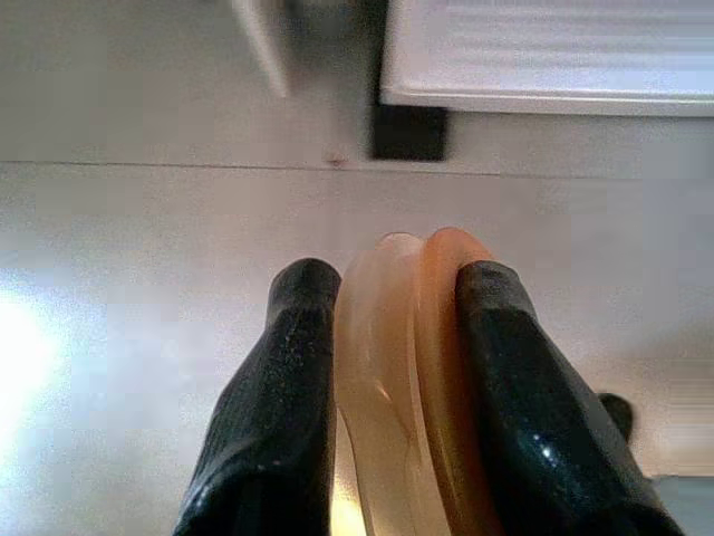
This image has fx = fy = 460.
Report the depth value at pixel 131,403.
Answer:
26.4 inches
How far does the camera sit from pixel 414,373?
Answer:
2.9 inches
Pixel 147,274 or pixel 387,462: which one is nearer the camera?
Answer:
pixel 387,462
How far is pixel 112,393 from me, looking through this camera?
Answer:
26.5 inches
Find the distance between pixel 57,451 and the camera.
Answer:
26.5 inches
